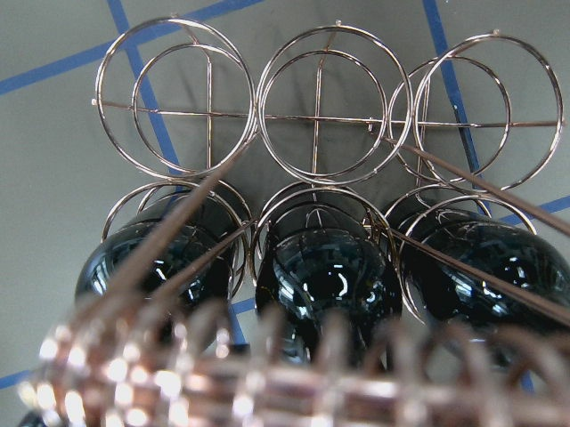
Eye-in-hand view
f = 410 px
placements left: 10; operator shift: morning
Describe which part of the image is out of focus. The coiled metal in the foreground at the bottom is blurry, while the rings farther away look sharper.
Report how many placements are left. There are 10 placements left.
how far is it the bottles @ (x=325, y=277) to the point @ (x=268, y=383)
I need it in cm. approximately 7.7 centimeters
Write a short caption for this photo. Dark, glossy rounded objects sit in a coppery wire rack with circular rings.
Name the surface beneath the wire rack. A grey surface with blue lines
